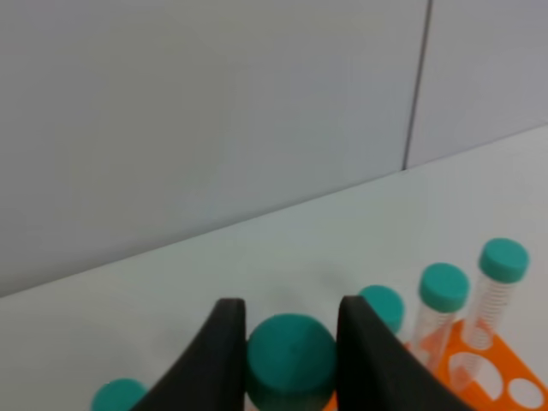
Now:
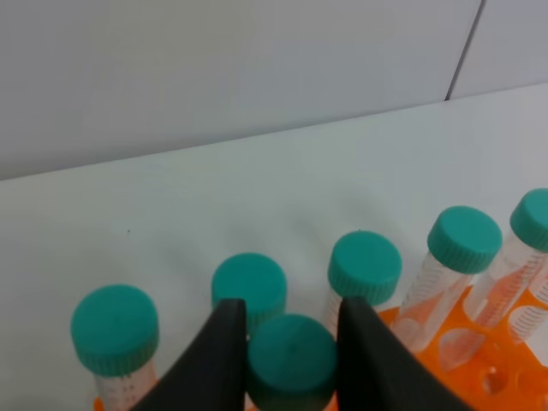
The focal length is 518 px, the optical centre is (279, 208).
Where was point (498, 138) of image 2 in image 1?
[450, 197]
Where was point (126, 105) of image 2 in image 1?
[126, 215]
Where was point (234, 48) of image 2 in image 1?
[210, 158]
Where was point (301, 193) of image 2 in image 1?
[281, 269]
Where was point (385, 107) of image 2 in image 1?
[350, 181]
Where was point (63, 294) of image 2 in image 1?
[87, 383]
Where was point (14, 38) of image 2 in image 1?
[32, 180]
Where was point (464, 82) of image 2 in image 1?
[416, 151]
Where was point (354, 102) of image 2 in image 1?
[321, 182]
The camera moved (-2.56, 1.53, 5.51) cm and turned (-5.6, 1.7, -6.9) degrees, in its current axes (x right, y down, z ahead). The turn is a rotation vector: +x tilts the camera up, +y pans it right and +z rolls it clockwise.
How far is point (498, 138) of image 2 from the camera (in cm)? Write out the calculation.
Same point in image 1: (450, 197)
Lens distortion: small
Without the rotation = (450, 197) rotated by (5.6, -1.7, 6.9) degrees = (437, 166)
Disparity in x = 437 − 498 = -61 px
Pixels from centre = 437 − 279 = 158 px
Depth = (focal length × move right − pixels from centre × move ahead) / disparity = (518 × (-2.56) − 158 × 5.51) / (-61) = (-1326.08 − 870.58) / (-61) = -2196.66 / (-61) = 36.0 cm
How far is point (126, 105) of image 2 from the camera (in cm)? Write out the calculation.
Same point in image 1: (126, 215)
Lens distortion: small
Without the rotation = (126, 215) rotated by (5.6, -1.7, 6.9) degrees = (112, 145)
Disparity in y = 145 − 105 = 40 px
Pixels from centre = 145 − 208 = -63 px
Depth = (focal length × move down − pixels from centre × move ahead) / disparity = (518 × 1.53 − (-63) × 5.51) / 40 = (792.54 − (-347.13)) / 40 = 1139.67 / 40 = 28.5 cm
